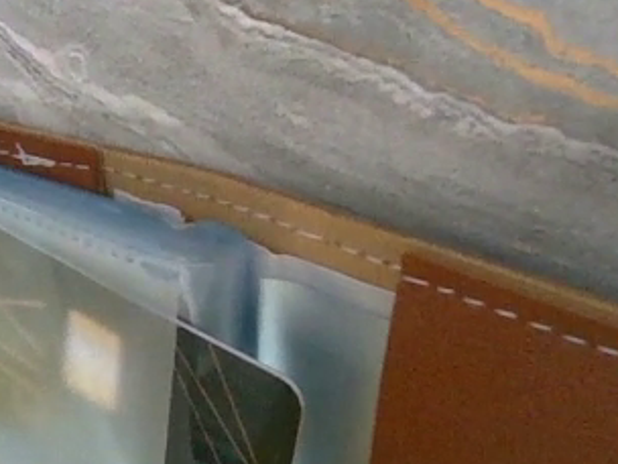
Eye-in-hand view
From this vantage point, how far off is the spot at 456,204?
Roughly 3.2 inches.
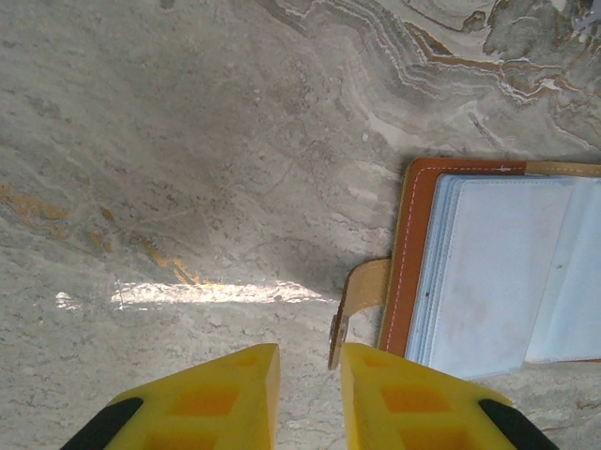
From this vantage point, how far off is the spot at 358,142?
Roughly 5.2 inches.
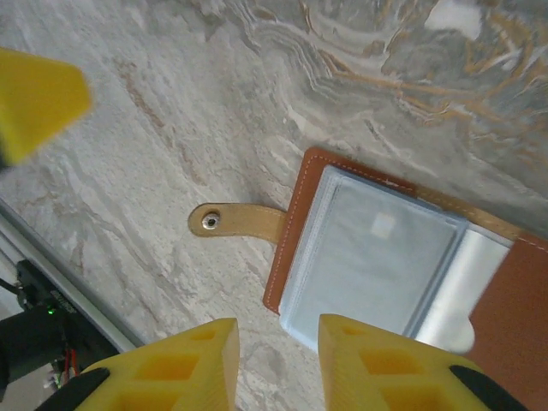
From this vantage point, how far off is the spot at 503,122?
Roughly 5.2 inches.
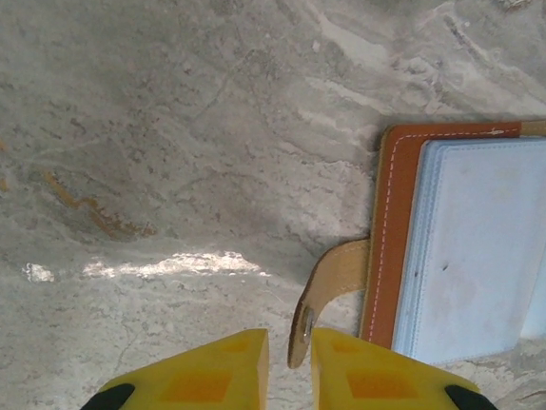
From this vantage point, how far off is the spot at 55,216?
Roughly 4.1 inches.
